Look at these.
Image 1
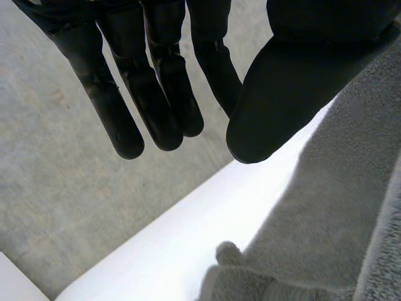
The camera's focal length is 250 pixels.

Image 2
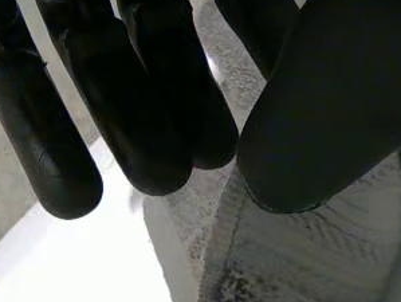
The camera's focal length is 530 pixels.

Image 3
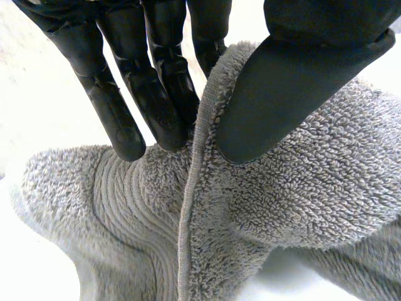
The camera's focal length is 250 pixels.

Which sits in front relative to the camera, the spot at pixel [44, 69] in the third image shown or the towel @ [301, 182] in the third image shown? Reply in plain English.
Going with the towel @ [301, 182] in the third image shown.

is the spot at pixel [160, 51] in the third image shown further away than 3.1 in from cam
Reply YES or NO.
YES

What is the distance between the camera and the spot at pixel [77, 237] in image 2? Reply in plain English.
I'd say 17.9 in.

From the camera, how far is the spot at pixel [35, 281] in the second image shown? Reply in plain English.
It's about 17.9 in away.

